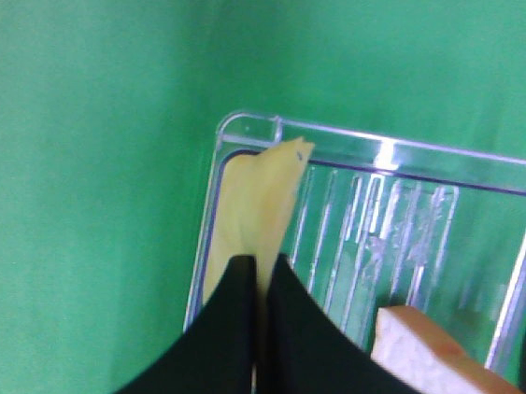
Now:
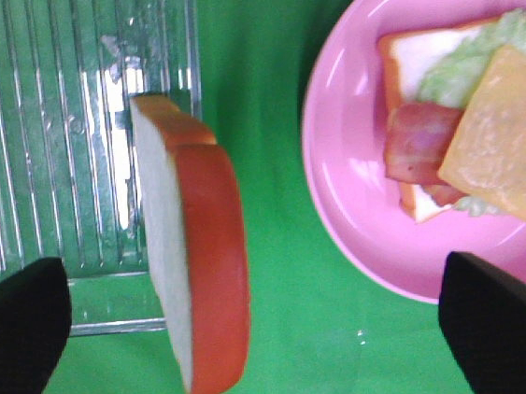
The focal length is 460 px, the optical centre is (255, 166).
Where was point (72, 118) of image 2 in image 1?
hidden
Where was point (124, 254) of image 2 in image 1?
out of view
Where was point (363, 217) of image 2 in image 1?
out of view
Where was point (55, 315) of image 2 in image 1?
on the gripper
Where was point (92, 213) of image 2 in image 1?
out of view
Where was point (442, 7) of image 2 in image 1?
out of view
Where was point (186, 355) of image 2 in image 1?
out of view
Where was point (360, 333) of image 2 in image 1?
out of view
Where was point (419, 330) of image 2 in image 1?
out of view
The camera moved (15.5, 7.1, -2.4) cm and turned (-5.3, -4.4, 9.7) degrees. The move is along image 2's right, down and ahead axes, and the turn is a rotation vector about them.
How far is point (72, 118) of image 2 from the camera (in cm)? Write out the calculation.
In image 1: hidden, so can't triangulate
Depth ~ 25.4 cm
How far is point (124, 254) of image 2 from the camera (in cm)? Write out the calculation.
In image 1: out of view, so can't triangulate
Depth ~ 27.5 cm
